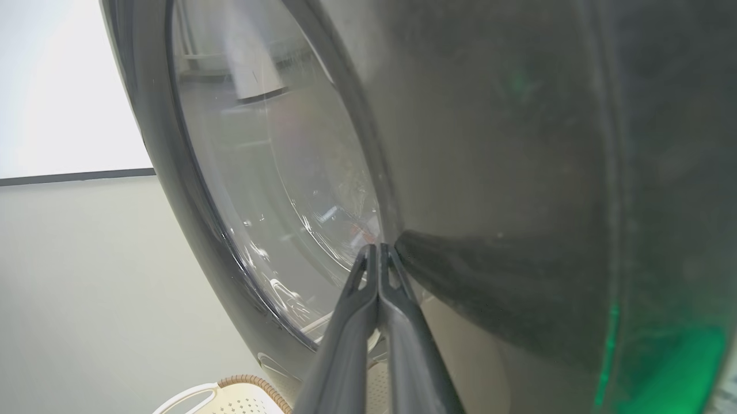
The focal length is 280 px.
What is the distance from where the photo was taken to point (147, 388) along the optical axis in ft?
1.737

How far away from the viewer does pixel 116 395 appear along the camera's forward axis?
0.500 m
